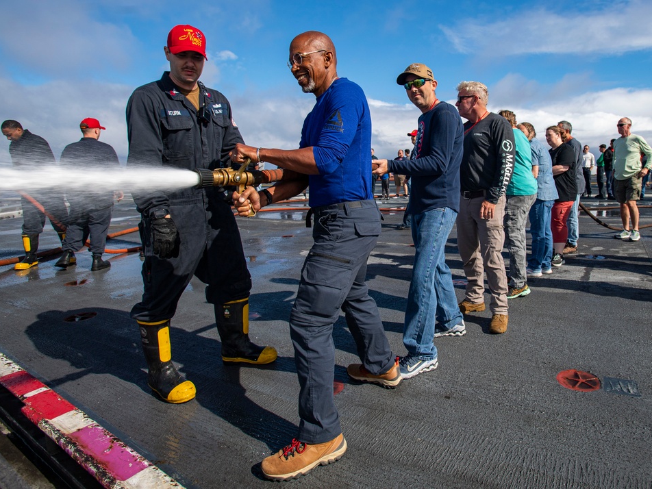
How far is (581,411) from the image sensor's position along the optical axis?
2.52 metres

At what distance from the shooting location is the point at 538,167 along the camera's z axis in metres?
5.59

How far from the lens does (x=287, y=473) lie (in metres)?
2.11

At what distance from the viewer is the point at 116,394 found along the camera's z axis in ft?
9.90

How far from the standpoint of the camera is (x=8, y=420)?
2.72 meters

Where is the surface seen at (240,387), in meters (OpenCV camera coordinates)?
(-0.57, 0.95, 3.03)

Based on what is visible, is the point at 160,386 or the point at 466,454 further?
the point at 160,386

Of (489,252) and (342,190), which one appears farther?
(489,252)

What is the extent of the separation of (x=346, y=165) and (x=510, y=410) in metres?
1.67

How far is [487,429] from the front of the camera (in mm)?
2410

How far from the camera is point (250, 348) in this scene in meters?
3.30

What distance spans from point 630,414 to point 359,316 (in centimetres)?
158

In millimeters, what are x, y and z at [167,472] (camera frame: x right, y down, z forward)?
(-764, 1101, 2194)

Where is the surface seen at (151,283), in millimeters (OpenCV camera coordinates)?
(-1115, 251, 2901)

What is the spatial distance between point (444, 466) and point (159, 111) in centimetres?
259

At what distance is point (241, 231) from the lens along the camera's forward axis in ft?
34.4

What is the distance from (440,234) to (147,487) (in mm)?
2289

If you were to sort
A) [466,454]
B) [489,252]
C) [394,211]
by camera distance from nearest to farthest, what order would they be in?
1. [466,454]
2. [489,252]
3. [394,211]

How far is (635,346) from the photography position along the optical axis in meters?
3.37

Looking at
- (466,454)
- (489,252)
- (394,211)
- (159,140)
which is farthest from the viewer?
(394,211)

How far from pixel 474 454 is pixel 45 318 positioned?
423 centimetres

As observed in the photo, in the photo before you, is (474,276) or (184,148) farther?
(474,276)

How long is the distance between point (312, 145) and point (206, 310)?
2.73 metres
